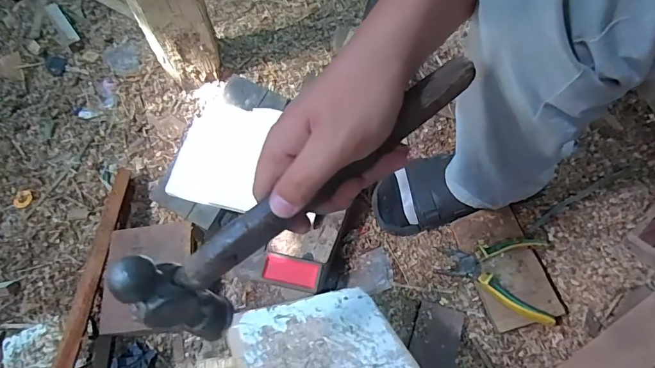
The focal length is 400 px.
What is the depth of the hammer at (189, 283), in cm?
27.5
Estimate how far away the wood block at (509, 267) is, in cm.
58.7
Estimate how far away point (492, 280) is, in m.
0.566
